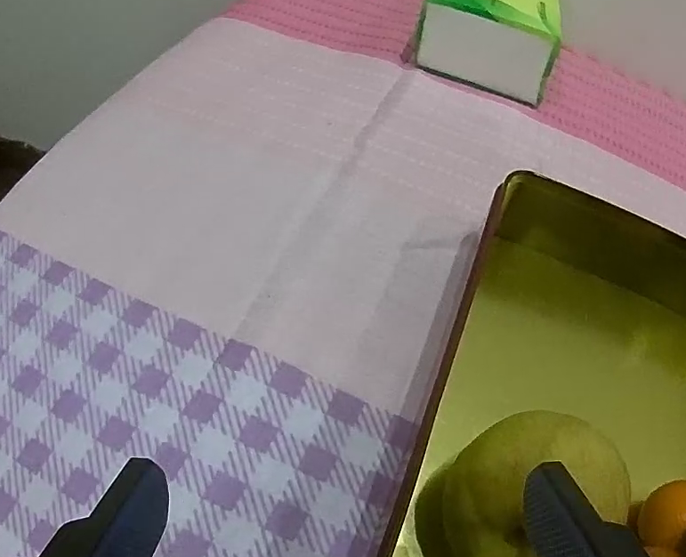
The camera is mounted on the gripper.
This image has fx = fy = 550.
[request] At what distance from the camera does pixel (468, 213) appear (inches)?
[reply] Around 11.1 in.
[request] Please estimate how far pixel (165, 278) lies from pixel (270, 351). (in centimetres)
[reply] Approximately 6.0 cm.
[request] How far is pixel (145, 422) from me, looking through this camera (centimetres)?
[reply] Estimated at 19.7 cm.
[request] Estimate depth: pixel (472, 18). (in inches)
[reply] Close to 12.7 in.
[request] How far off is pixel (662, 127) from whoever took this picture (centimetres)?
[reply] Pixel (662, 127) sits about 37.3 cm away.
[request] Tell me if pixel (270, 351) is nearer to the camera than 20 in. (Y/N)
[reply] Y
